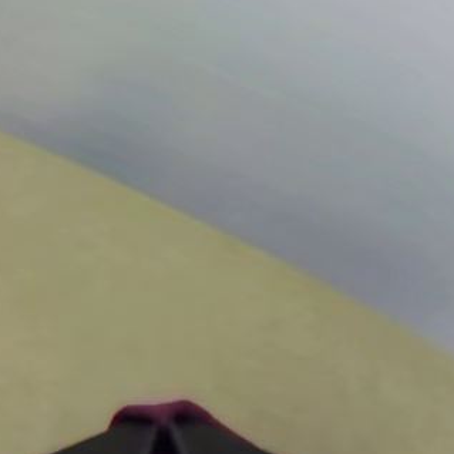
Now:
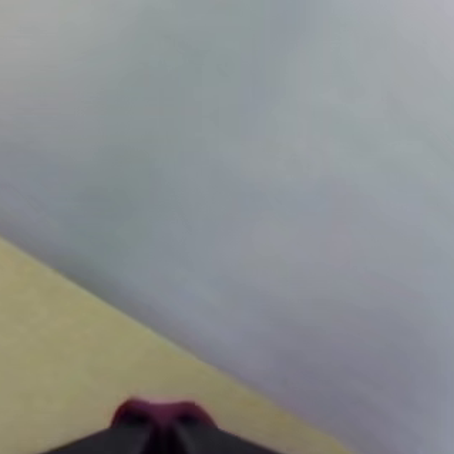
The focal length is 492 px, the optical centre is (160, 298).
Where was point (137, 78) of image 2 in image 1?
[128, 65]
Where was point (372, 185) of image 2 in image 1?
[264, 108]
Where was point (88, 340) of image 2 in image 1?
[114, 199]
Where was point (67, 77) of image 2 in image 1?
[86, 68]
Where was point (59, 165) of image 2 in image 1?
[78, 126]
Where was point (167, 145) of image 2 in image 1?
[146, 103]
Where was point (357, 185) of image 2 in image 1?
[256, 110]
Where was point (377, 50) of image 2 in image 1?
[254, 33]
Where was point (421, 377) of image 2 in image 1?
[328, 240]
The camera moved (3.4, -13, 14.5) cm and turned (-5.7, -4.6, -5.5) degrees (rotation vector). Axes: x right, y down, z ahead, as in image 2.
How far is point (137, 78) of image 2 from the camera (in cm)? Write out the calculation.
Same point in image 1: (128, 65)
Lens distortion: too large to triangulate
Estimated depth ≈ 21.4 cm
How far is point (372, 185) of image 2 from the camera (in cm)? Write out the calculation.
Same point in image 1: (264, 108)
Lens distortion: too large to triangulate
Estimated depth ≈ 20.6 cm
